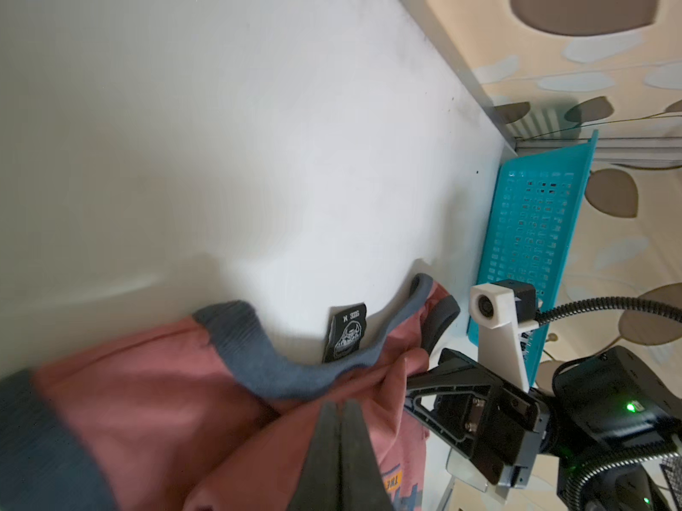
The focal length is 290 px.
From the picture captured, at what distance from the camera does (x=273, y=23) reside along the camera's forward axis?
0.103 metres

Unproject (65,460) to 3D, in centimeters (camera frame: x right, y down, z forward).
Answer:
(-6.9, 4.8, 7.1)

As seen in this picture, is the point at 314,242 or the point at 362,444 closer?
the point at 362,444

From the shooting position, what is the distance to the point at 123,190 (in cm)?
7.9

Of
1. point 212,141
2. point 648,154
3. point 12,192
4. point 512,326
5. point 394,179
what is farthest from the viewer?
point 648,154

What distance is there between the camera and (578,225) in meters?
0.569

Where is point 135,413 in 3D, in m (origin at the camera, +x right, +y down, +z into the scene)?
(-0.059, 0.043, 0.082)

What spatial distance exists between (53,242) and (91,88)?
0.037 meters

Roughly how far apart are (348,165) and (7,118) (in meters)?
0.120

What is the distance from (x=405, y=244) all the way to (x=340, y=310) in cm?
8.4

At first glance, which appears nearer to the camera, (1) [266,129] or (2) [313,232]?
(1) [266,129]

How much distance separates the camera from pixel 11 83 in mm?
60

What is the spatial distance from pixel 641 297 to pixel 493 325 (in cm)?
48.1

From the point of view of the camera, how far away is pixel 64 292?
2.92 inches

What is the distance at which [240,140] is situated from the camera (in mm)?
102

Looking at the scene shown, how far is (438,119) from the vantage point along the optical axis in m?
0.229

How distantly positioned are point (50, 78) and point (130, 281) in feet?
0.163

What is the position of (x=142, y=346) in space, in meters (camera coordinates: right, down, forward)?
(-0.057, 0.024, 0.081)

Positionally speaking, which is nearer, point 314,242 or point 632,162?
point 314,242

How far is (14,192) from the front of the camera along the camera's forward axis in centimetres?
6.4

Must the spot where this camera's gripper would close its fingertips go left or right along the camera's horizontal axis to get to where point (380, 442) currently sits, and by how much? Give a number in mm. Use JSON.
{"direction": "right", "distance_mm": 25}

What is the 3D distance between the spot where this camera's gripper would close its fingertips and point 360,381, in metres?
0.103

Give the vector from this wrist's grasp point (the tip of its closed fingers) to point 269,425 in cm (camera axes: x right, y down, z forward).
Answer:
(-3.0, 1.8, 2.9)

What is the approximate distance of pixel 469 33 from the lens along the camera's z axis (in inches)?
9.75

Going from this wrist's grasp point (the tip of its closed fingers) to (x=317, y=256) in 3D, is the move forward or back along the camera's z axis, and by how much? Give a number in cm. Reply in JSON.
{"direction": "forward", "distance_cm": 5.3}

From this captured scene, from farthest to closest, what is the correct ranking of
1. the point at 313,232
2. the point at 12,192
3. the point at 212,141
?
the point at 313,232 → the point at 212,141 → the point at 12,192

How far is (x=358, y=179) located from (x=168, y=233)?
102 millimetres
